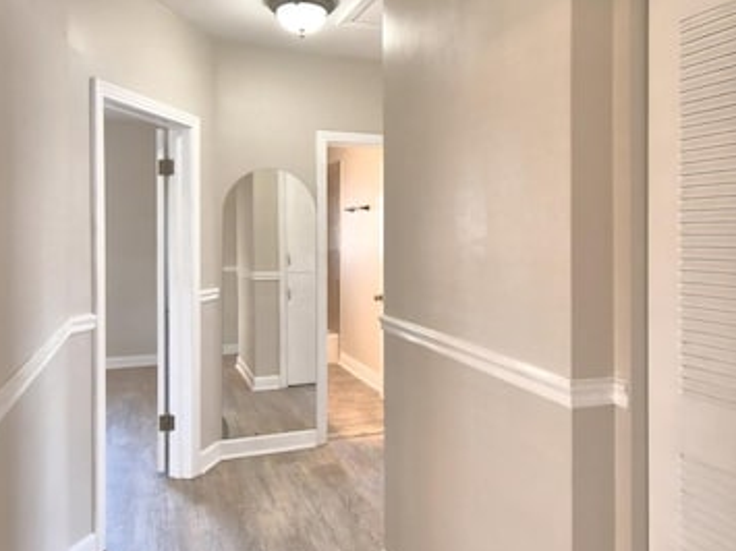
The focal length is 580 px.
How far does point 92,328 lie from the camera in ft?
8.91

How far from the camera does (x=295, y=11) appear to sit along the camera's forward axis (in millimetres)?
2918

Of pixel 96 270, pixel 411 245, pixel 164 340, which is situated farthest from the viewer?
pixel 164 340

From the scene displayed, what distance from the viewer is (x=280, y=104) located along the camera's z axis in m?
3.88

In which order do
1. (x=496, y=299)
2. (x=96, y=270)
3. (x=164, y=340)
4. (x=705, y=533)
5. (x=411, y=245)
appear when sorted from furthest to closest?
1. (x=164, y=340)
2. (x=96, y=270)
3. (x=411, y=245)
4. (x=496, y=299)
5. (x=705, y=533)

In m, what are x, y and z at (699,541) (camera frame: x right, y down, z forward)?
(0.70, 0.56, 1.25)

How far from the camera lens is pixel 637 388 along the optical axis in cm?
135

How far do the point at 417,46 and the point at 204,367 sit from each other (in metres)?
2.35

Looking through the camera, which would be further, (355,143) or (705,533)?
(355,143)

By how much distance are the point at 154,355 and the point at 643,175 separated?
20.4ft

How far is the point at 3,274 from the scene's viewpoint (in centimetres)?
132

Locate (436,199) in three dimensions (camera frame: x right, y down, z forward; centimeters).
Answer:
(24, -26, 197)

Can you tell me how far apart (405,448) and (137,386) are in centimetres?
420

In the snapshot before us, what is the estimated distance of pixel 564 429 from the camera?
137 cm

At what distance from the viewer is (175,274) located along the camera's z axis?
3.42m

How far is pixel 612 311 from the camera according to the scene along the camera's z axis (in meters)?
1.37

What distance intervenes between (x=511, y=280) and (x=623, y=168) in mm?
406

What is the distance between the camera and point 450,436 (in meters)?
1.93

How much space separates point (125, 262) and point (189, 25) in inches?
150

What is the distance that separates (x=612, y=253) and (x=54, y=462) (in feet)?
6.38

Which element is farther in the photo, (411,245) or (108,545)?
(108,545)

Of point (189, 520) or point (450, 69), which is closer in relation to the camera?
point (450, 69)

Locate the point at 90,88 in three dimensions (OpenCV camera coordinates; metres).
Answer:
(-1.23, -0.84, 2.59)
